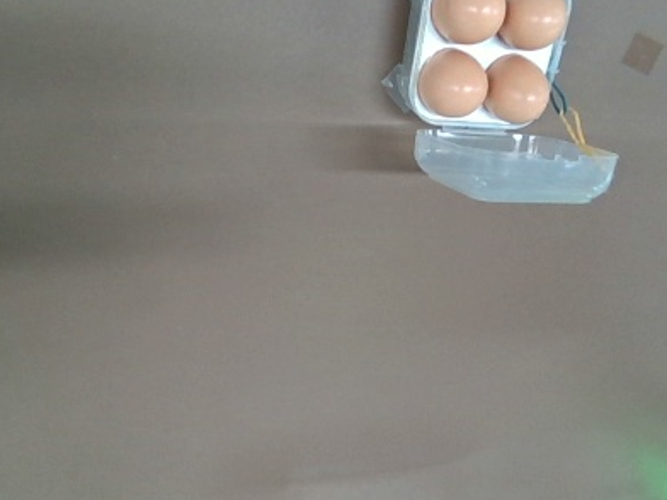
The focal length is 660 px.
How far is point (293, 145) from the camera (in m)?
0.454
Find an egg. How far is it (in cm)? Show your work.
Pixel: (470, 2)
Edge pixels: (431, 7), (504, 7)
Span in the image = 504 − 431 = 73 px
Actual span ≈ 4.3 cm
Distance from the camera = focal length × actual span / span in the image = 660 × 4.3 / 73 = 38.9 cm
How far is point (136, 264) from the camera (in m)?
0.463
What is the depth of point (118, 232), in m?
0.448
